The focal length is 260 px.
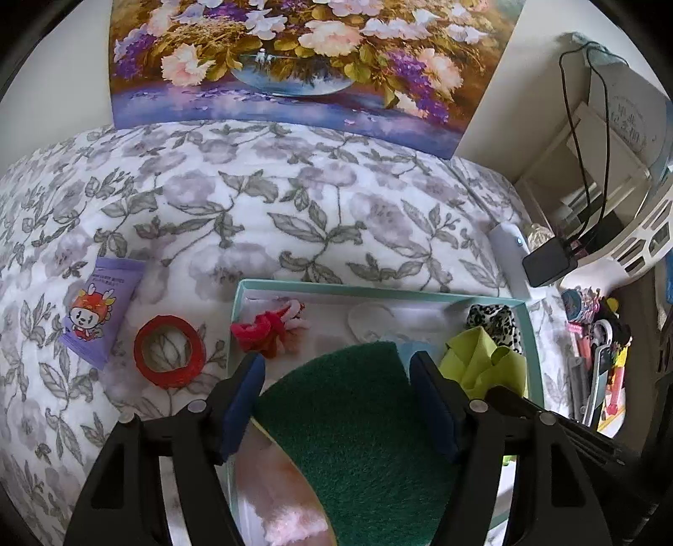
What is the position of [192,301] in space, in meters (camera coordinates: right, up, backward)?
(-0.118, -0.010, -0.189)

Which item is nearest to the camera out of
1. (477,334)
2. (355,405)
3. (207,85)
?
(355,405)

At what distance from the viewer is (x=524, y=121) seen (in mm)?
334

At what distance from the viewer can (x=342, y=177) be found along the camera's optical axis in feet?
0.932

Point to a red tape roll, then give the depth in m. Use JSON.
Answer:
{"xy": [168, 350], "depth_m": 0.168}

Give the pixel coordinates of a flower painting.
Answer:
(294, 54)

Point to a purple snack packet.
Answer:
[99,311]

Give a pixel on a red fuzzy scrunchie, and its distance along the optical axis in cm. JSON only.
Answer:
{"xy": [263, 331], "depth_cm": 15.8}

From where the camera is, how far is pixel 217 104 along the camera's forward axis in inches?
11.00

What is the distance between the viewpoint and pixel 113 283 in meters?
0.160

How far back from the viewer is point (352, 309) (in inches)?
8.47

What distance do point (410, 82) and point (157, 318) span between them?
41.2cm

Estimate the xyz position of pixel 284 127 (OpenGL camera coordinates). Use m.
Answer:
(-0.074, 0.232, -0.315)

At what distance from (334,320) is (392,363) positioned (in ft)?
0.334

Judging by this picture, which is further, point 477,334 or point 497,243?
point 497,243

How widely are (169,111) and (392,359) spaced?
446mm

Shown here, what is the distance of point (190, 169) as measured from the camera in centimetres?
24.7

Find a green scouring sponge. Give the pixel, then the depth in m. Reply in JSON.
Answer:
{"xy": [353, 429], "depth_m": 0.098}

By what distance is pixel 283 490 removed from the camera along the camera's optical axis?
0.466ft

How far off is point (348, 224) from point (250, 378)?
19.6 cm

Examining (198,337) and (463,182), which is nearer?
(198,337)

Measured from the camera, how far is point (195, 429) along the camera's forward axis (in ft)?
0.201

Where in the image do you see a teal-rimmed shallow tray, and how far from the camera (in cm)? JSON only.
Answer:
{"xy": [378, 292], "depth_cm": 20.3}
